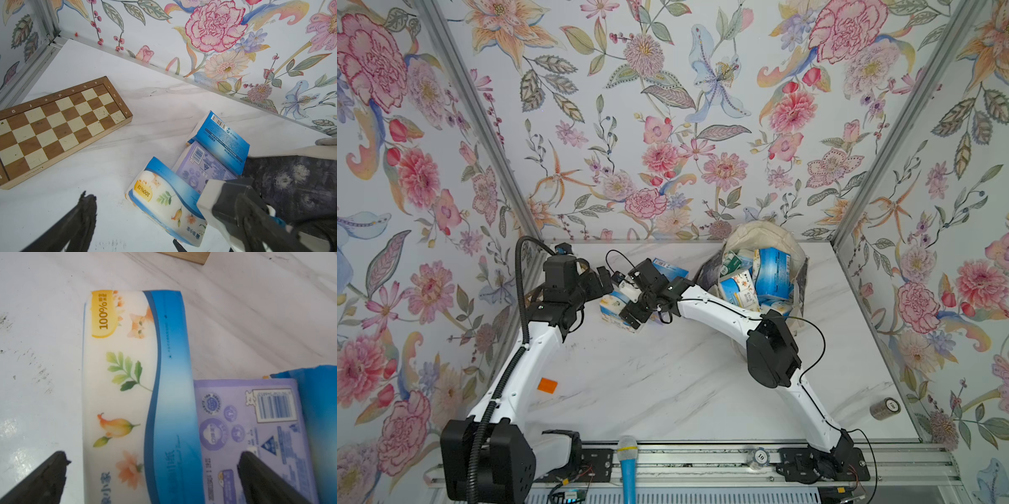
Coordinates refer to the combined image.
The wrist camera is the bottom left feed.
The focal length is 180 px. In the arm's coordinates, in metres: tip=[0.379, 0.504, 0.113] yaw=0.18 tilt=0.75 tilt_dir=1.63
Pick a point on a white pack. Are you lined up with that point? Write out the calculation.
White pack: pixel (124, 388)
Where the gripper would land if lowered vertically: (153, 463)
Offset right in the picture ~ -0.017 m
Offset up in the picture ~ 0.037 m
Picture right, in the arm's axes = (cos(yaw), sin(yaw)) = (cos(0.18), sin(0.18)) = (0.984, 0.179)
Picture up, in the arm's axes = (-sin(yaw), cos(yaw)) = (-0.179, 0.984)
Move = offset right * picture right + offset up * picture up = -0.017 * (0.984, 0.179) + 0.037 * (-0.179, 0.984) = (-0.023, 0.033) m
Target = tip + move = (0.379, 0.504) + (-0.023, 0.033) = (0.356, 0.537) m
Distance to move = sqrt((-0.023)**2 + 0.033**2) = 0.040 m
Lined up (within 0.02 m)? 0.040 >= 0.02, so no
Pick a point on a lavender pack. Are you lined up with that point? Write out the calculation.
Lavender pack: pixel (247, 430)
Where the gripper would land if lowered vertically: (153, 463)
Offset right in the picture ~ 0.076 m
Offset up in the picture ~ 0.014 m
Picture right, in the arm's axes = (cos(yaw), sin(yaw)) = (cos(0.18), sin(0.18)) = (0.984, 0.179)
Picture up, in the arm's axes = (-sin(yaw), cos(yaw)) = (-0.179, 0.984)
Move = offset right * picture right + offset up * picture up = 0.076 * (0.984, 0.179) + 0.014 * (-0.179, 0.984) = (0.072, 0.027) m
Target = tip + move = (0.379, 0.504) + (0.072, 0.027) = (0.451, 0.531) m
Distance to move = sqrt(0.072**2 + 0.027**2) = 0.077 m
Lined up (within 0.02 m)? 0.077 >= 0.02, so no
